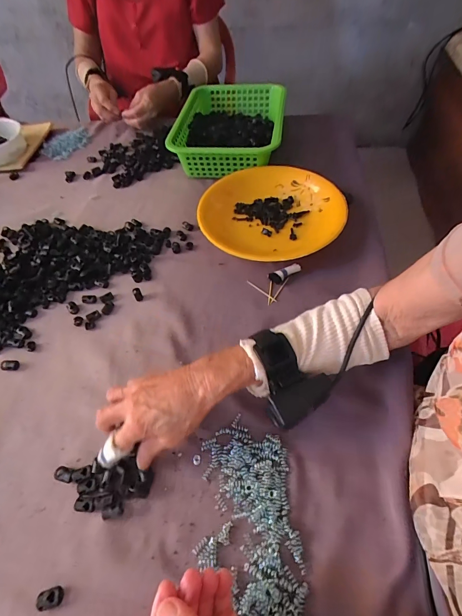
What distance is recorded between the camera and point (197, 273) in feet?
1.709

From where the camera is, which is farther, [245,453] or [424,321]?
[245,453]

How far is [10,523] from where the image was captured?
0.331m

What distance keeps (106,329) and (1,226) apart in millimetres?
369

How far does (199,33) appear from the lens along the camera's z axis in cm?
81.6

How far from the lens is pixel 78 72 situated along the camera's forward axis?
913mm

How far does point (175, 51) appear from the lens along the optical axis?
861mm

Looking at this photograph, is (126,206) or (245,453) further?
(126,206)

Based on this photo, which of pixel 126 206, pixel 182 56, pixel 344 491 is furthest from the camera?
pixel 182 56

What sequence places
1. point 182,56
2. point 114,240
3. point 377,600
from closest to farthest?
point 377,600
point 114,240
point 182,56

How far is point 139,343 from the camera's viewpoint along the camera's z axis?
0.448 m

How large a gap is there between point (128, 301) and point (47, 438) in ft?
0.683

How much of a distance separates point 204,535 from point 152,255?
0.406 m

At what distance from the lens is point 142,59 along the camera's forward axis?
906 mm

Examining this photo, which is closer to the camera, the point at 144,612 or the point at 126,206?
the point at 144,612

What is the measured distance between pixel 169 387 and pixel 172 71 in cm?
84.7

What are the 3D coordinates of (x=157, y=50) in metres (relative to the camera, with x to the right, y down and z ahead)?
(-0.197, -0.689, 0.863)

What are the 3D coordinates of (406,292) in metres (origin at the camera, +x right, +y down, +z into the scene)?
(0.163, -0.014, 0.299)

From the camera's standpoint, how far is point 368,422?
36.0 cm

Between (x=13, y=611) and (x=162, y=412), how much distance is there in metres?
0.219

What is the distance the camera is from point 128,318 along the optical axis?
47.3 centimetres

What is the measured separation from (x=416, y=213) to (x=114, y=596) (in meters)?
1.544

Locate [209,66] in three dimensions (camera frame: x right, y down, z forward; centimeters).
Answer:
(-6.3, -70.9, 94.7)
